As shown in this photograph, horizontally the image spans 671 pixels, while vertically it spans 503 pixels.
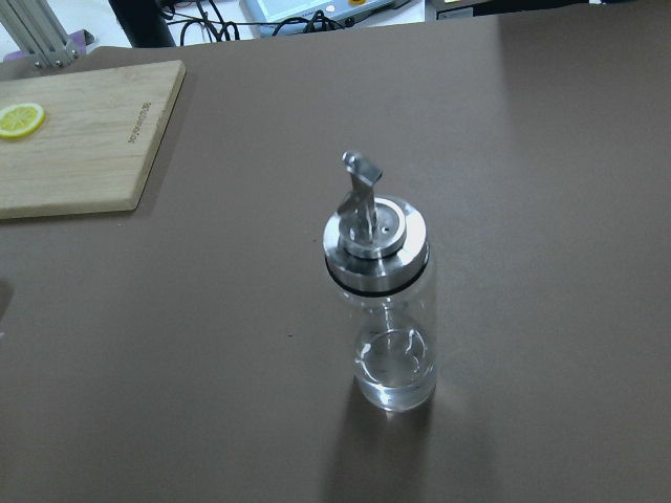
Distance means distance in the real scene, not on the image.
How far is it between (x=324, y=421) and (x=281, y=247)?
0.164m

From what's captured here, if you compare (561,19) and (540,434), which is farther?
(561,19)

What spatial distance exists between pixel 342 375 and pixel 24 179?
1.395ft

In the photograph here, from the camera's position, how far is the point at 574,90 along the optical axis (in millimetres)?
503

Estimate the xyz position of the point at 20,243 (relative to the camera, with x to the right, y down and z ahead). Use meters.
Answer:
(-0.329, -0.007, 0.502)

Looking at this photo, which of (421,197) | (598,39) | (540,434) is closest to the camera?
(540,434)

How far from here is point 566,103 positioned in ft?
1.625

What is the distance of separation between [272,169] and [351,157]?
1.037 ft

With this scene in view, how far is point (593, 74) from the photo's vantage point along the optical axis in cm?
51.2

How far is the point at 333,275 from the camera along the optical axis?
9.41 inches

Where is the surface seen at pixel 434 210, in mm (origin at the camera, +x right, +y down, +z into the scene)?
(89, -36, 443)

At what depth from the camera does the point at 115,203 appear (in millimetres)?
497

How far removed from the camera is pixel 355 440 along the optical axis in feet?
1.108

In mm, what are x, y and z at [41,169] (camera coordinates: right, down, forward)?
(-331, -90, 542)

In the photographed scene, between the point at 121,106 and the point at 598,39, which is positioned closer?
the point at 598,39

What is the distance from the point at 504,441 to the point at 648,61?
437 millimetres

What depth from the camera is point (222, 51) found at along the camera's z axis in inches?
25.60

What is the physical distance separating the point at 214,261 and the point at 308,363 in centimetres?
14.0

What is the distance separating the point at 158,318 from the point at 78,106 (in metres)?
0.340

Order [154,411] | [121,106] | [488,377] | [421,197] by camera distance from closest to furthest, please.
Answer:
[488,377], [154,411], [421,197], [121,106]

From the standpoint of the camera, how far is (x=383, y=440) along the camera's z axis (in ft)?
1.099

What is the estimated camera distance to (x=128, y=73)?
62.5 cm

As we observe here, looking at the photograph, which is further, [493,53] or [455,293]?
[493,53]
